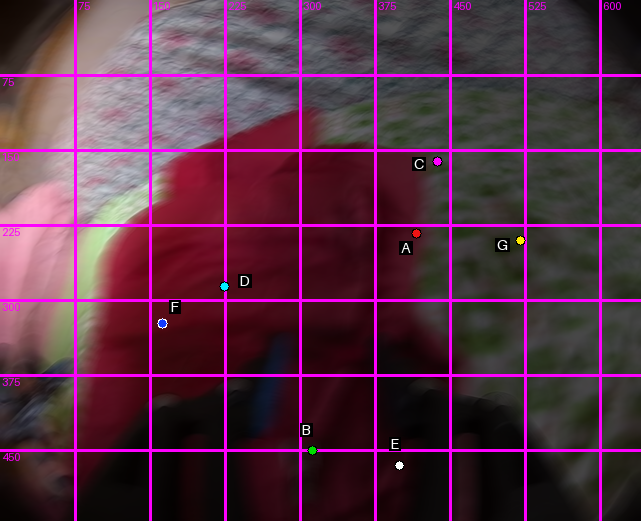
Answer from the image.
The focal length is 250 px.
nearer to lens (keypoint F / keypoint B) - Keypoint B
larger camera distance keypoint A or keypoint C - Keypoint C
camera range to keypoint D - 6.4 inches
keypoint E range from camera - 3.6 inches
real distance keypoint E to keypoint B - 2.0 inches
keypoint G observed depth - 6.0 inches
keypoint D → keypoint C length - 9.9 inches
